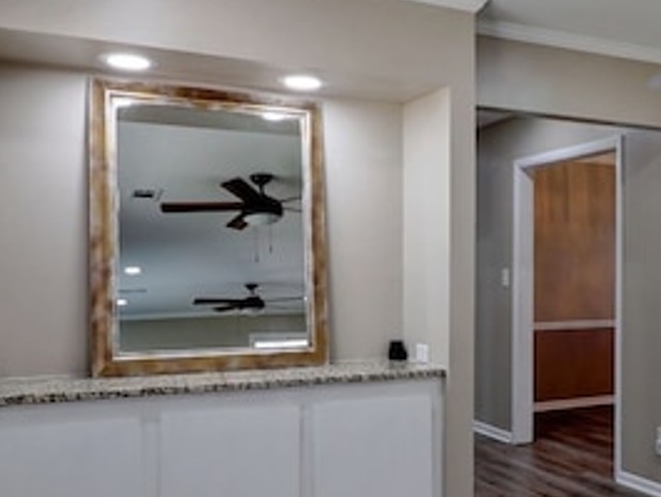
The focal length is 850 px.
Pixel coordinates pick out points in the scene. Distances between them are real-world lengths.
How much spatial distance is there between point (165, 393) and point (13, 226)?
0.84 metres

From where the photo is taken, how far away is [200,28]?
3.23 meters

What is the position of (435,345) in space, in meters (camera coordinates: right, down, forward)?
(0.45, 0.42, 3.63)

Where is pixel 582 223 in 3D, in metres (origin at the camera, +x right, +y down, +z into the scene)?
(2.24, -0.23, 7.34)

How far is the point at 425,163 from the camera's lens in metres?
3.73

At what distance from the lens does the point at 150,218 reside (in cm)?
362

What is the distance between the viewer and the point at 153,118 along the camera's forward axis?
3630 mm

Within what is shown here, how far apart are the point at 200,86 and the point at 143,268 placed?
0.77 metres

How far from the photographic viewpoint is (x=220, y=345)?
144 inches

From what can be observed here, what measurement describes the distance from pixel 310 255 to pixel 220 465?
98 cm

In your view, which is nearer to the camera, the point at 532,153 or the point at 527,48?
the point at 527,48

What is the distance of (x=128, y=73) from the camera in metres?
3.54

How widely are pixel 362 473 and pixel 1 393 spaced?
4.30 ft

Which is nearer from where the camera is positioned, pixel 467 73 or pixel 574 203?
pixel 467 73

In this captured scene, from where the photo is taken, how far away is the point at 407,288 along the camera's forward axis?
12.7 feet

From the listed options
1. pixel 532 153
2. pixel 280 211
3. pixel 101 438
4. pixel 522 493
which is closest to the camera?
pixel 101 438

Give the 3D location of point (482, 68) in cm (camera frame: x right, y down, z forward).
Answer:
(71, -83, 396)

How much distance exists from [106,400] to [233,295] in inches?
29.7

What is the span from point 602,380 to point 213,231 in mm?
4870

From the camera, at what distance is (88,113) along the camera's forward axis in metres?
3.53

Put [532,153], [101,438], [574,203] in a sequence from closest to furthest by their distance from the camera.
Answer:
[101,438] < [532,153] < [574,203]

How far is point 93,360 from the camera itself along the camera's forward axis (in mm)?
3469

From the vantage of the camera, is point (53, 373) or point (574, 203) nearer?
point (53, 373)
